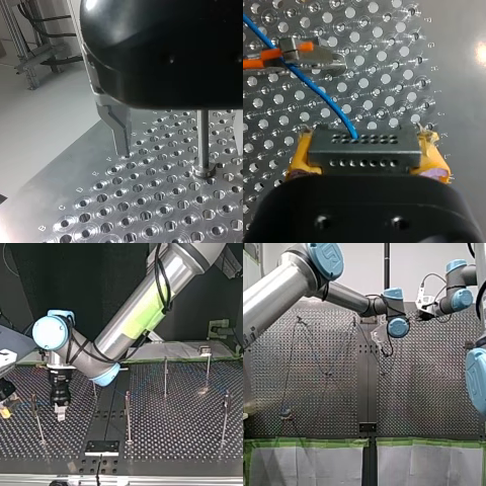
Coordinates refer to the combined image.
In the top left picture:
Q1. In this picture, how far from the camera is the thin post at (x=203, y=139), in m?
A1. 0.22 m

Q2. In this picture, how far from the camera is the spot at pixel (x=38, y=129), in m?
A2. 1.63 m

Q3. In this picture, how far from the camera is the spot at pixel (x=52, y=25), in m?
A3. 2.01 m

Q4. In this picture, how far from the camera is the spot at pixel (x=5, y=79), in m?
A4. 2.22 m

Q5. In this picture, how far from the camera is the spot at pixel (x=44, y=188), in m?
A5. 0.26 m

Q6. In this picture, how far from the camera is the spot at pixel (x=37, y=184), in m?
A6. 0.27 m

Q7. Where along the depth axis is the spot at pixel (x=83, y=106), counting from the camera, in m?
A7. 1.74 m

Q8. Distance of the spot at pixel (x=19, y=164) from the lens, in m?
A8. 1.43 m

